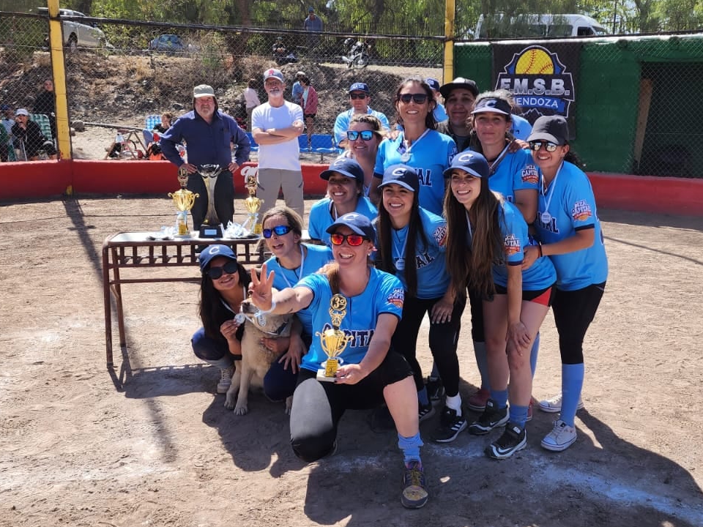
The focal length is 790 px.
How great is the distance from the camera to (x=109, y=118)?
22209 mm

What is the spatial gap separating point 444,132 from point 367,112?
1630 millimetres

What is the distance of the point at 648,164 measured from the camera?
12.5m

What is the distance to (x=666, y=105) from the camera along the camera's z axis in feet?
41.3

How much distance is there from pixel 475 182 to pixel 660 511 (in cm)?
168

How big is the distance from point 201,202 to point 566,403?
423 centimetres

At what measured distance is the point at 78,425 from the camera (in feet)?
14.4

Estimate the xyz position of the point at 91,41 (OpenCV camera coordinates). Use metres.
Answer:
(-7.42, -6.39, 23.62)

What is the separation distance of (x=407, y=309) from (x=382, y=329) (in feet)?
2.00

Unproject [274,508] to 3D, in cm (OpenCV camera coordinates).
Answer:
(-33, 107, 352)

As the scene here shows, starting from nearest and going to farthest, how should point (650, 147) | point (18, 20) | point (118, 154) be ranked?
point (650, 147) → point (118, 154) → point (18, 20)

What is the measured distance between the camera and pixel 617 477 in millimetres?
3663

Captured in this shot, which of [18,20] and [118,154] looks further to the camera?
[18,20]

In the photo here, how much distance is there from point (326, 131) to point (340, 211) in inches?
666

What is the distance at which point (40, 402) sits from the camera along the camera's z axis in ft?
15.4

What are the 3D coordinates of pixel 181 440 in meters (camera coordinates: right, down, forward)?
(-0.87, 0.92, 4.21)

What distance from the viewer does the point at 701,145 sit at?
484 inches

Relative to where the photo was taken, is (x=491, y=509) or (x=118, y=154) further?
(x=118, y=154)

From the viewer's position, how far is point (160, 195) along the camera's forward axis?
1202 centimetres

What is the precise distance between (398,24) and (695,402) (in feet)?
41.7

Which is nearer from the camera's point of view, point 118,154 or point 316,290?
point 316,290

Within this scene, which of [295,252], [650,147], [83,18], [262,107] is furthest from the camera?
[650,147]

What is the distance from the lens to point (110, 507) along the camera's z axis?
11.8 ft
